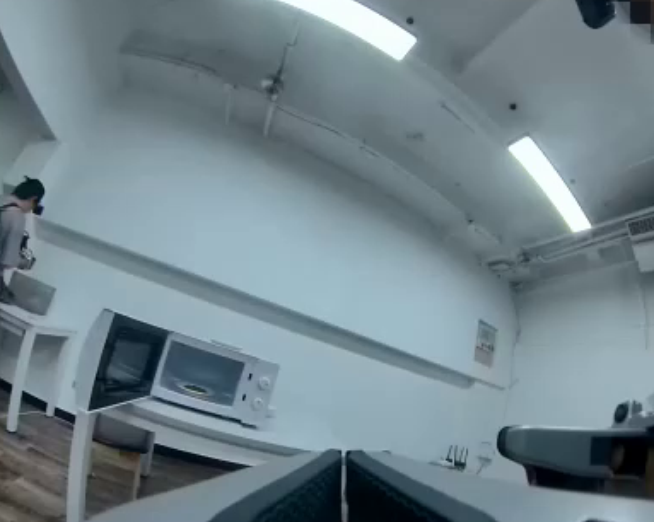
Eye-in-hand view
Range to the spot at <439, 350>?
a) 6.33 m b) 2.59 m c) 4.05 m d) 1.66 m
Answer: b
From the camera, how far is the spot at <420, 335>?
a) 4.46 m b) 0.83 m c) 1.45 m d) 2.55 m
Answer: d
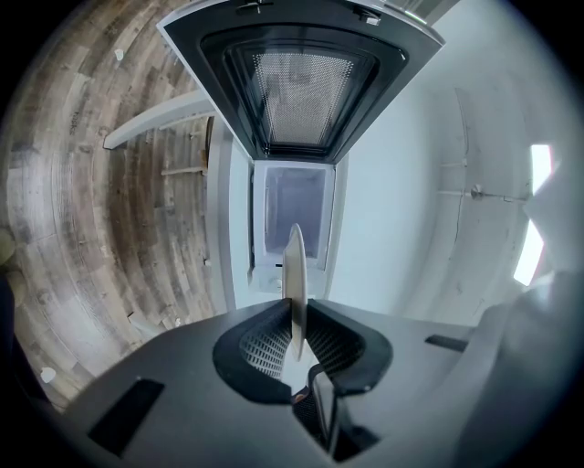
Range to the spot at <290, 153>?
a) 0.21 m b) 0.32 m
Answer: b
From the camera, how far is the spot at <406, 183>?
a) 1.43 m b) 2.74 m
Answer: a
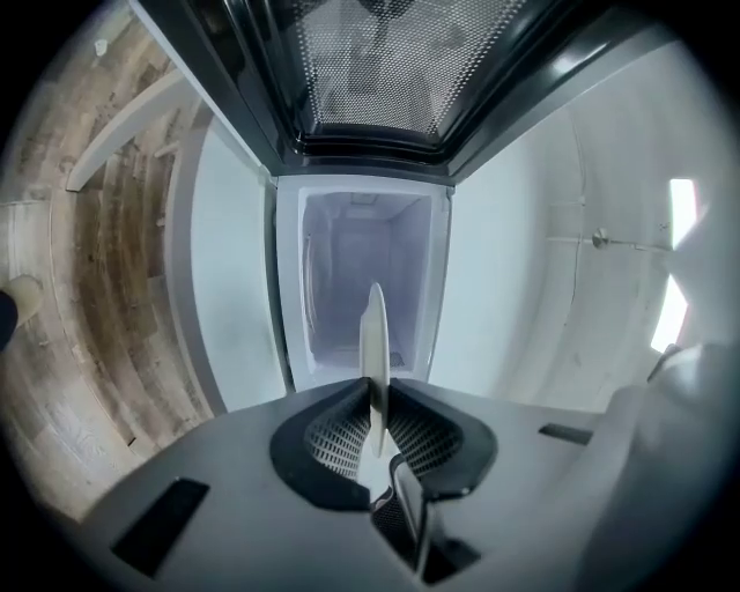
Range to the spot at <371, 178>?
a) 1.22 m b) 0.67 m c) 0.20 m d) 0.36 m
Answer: c
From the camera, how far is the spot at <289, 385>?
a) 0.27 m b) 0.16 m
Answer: a
